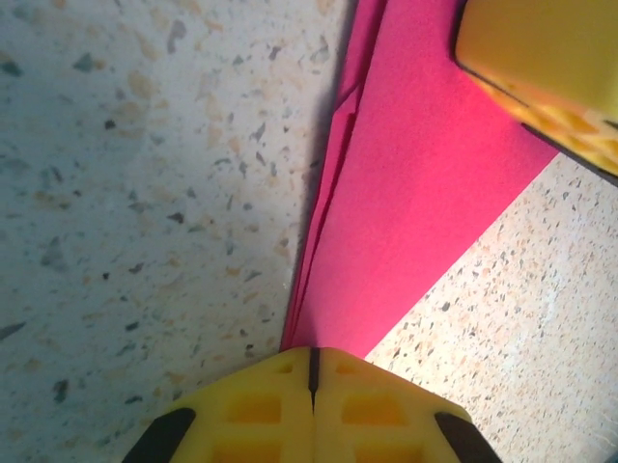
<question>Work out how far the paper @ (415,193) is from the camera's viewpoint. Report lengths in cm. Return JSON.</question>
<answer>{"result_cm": 9.7}</answer>
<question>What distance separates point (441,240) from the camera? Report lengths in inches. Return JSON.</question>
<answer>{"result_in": 4.3}</answer>
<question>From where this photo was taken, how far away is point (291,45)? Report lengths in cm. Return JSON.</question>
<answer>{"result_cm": 6.9}</answer>
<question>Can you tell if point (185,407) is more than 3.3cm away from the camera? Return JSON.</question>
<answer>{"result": true}</answer>
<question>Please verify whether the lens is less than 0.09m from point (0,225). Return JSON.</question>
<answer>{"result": true}</answer>
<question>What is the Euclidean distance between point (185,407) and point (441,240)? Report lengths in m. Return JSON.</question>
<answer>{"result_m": 0.080}</answer>
